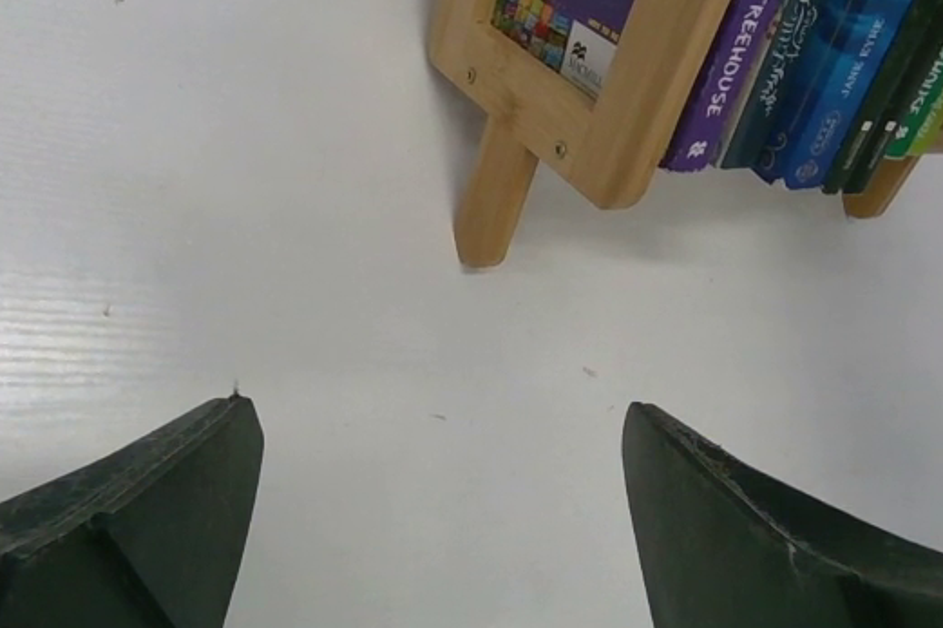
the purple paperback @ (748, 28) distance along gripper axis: 16.8 cm
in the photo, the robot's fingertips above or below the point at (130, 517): above
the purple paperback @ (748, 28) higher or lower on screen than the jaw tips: higher
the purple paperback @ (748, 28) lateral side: right
